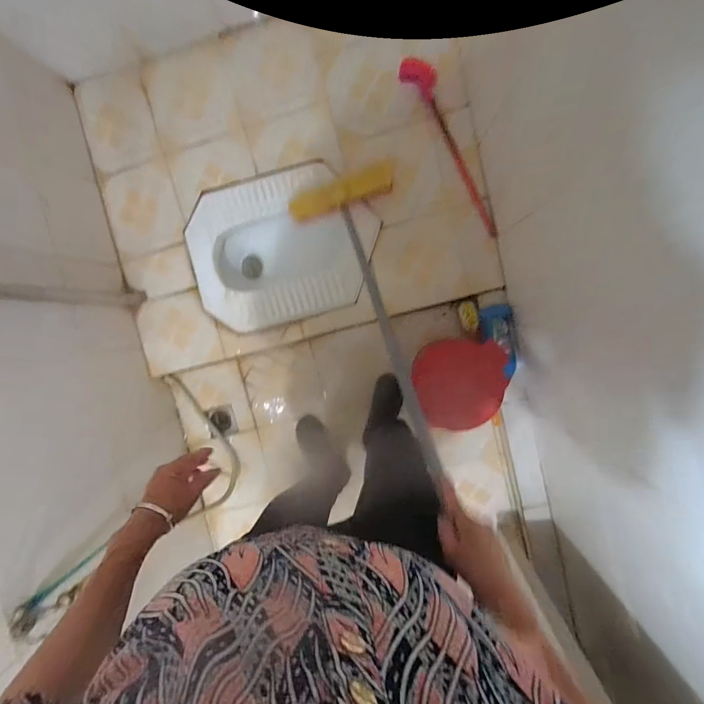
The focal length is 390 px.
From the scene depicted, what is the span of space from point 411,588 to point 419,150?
1144mm

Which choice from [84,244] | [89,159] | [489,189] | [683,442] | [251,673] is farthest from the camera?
[89,159]

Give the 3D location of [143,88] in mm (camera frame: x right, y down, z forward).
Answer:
(-676, -858, 1255)

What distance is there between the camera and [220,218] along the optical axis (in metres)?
1.204

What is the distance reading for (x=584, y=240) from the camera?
2.291 feet

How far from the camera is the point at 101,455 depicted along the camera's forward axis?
1.024 m

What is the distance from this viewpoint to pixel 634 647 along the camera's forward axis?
83.1cm

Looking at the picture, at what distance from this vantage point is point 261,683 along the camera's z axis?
0.169m

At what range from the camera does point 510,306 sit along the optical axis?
3.615 ft

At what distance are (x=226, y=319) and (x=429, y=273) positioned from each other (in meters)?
0.639

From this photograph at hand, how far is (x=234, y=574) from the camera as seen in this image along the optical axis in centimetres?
23.9

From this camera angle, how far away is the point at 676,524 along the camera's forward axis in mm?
563

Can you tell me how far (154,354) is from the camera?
1208mm

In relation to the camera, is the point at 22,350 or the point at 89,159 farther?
the point at 89,159

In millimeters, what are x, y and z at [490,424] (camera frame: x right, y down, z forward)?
(431, 226, 1204)

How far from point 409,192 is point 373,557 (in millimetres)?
1043

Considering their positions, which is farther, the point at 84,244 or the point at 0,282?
the point at 84,244

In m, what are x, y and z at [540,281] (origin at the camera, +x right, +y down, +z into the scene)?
(0.435, -0.163, 0.891)

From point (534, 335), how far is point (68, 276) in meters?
1.218

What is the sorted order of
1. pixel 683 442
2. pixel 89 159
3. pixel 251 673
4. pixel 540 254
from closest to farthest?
1. pixel 251 673
2. pixel 683 442
3. pixel 540 254
4. pixel 89 159

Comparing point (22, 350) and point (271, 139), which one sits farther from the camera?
point (271, 139)

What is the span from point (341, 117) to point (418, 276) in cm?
53.9

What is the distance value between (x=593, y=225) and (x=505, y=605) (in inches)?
23.88
